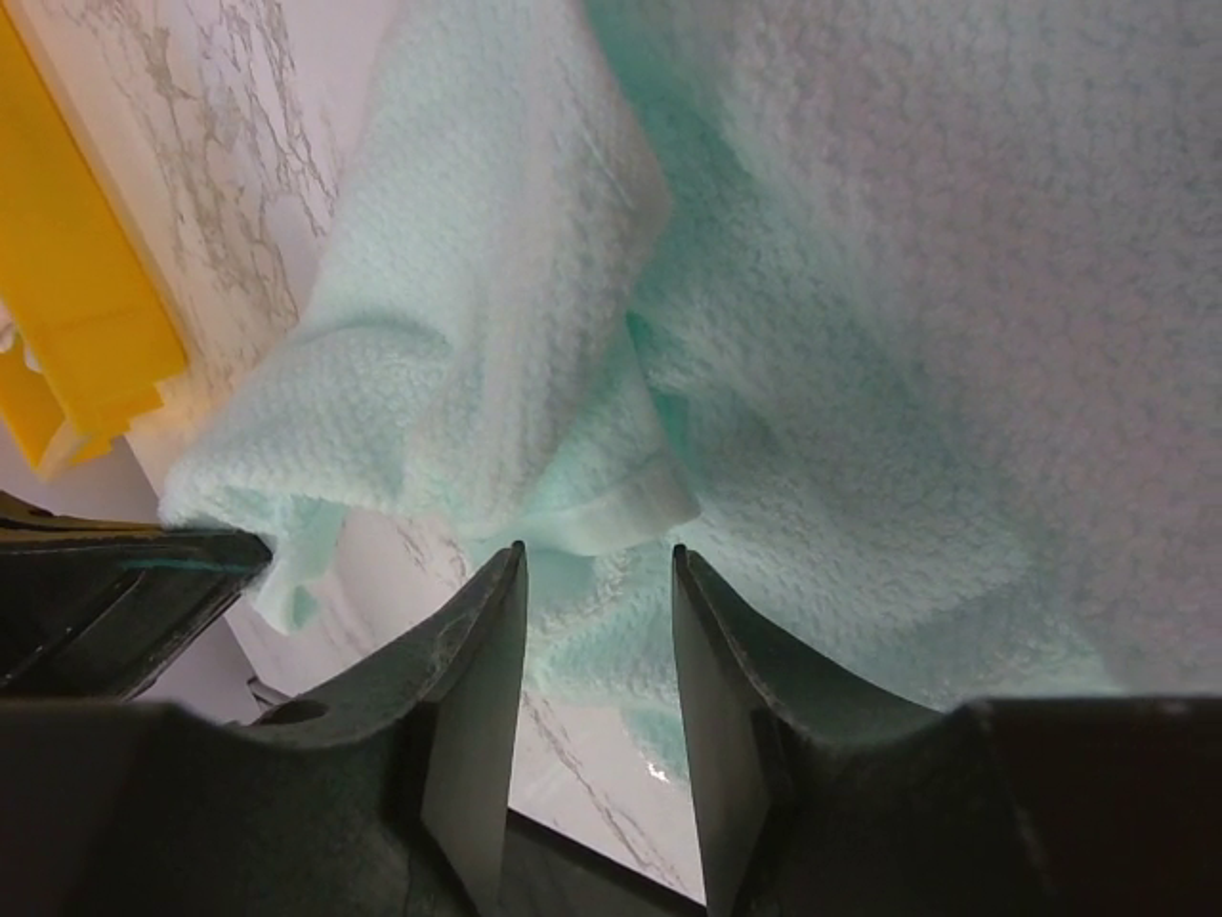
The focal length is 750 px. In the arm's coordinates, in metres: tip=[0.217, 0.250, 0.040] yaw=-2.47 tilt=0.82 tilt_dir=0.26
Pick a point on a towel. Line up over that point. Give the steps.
Towel: pixel (846, 277)
Where the gripper would land: (628, 543)
Gap right in the picture: about 0.029 m
Gap up in the picture: about 0.060 m
Picture right, in the arm's axes = (cos(yaw), sin(yaw)) = (cos(-2.47), sin(-2.47)) = (-0.783, -0.622)
Picture up, in the arm's axes = (-sin(yaw), cos(yaw)) = (0.622, -0.783)
Move = gap right * picture right + gap up * picture up = 0.029 * (-0.783, -0.622) + 0.060 * (0.622, -0.783) = (0.015, -0.065) m
Goal = tip + move = (0.217, 0.250) + (0.015, -0.065) = (0.232, 0.185) m
Distance to move = sqrt(0.015^2 + (-0.065)^2) = 0.067 m
Lined up already (within 0.02 m)? 0.067 >= 0.02, so no
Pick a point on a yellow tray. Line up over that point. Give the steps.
Yellow tray: pixel (83, 300)
Where the gripper would land: (628, 543)
Gap right in the picture: about -0.338 m
Gap up in the picture: about -0.028 m, ignoring height (the point only appears above the landing spot because of the viewpoint)
Picture right, in the arm's axes = (cos(yaw), sin(yaw)) = (cos(-2.47), sin(-2.47)) = (-0.783, -0.622)
Picture up, in the arm's axes = (-sin(yaw), cos(yaw)) = (0.622, -0.783)
Move = gap right * picture right + gap up * picture up = -0.338 * (-0.783, -0.622) + (-0.028) * (0.622, -0.783) = (0.247, 0.232) m
Goal = tip + move = (0.217, 0.250) + (0.247, 0.232) = (0.464, 0.482) m
Distance to move = sqrt(0.247^2 + 0.232^2) = 0.339 m
Lined up already (within 0.02 m)? 0.339 >= 0.02, so no
